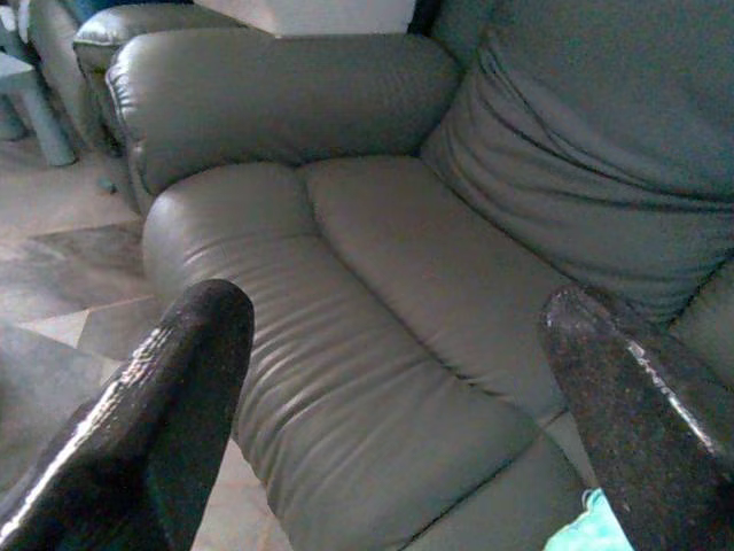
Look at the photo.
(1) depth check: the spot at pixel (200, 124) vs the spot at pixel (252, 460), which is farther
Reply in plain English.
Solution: The spot at pixel (200, 124) is the farther one.
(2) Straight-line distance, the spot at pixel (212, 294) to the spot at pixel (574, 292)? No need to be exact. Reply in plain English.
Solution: Approximately 70 mm.
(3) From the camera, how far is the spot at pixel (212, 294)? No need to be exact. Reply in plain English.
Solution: 86 mm or so.
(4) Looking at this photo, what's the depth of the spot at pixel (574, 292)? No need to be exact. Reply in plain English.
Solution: Around 92 mm.
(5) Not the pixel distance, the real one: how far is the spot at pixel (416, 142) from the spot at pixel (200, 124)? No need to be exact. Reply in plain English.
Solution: 412 mm or so.
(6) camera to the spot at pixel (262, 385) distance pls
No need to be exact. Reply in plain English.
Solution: Roughly 497 mm from the viewpoint.
